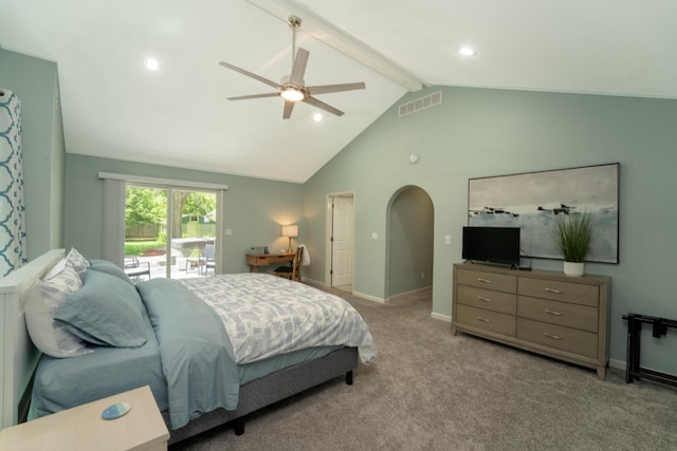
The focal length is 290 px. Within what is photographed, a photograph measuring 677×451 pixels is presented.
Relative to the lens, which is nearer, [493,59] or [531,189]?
[493,59]

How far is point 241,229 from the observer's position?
19.6 feet

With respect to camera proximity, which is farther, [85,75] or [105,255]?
[105,255]

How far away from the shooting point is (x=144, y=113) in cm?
393

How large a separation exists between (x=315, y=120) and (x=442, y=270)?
314 cm

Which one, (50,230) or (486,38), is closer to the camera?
(486,38)

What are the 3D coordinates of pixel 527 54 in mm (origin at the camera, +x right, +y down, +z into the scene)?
(1598, -1450, 2459)

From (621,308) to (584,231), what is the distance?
791 mm

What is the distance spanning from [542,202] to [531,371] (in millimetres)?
1784

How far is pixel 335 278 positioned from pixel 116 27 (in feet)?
16.6

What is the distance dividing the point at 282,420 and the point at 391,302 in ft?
10.8

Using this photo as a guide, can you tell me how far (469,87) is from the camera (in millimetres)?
3871

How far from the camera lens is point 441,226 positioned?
422 cm

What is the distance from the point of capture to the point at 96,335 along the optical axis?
1558 millimetres

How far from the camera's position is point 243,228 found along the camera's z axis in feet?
19.7

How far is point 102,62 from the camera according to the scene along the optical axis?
3.10 m

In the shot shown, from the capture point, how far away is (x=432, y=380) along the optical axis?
255cm

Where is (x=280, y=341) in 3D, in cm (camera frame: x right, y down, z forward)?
(-40, 80, 200)

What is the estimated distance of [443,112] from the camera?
4172 millimetres

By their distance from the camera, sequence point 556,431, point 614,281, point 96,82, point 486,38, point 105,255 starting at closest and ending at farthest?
point 556,431
point 486,38
point 614,281
point 96,82
point 105,255

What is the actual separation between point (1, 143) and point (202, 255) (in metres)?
3.55

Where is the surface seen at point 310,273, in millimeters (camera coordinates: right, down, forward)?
(-641, 1088, 6645)

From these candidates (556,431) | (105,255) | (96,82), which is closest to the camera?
(556,431)
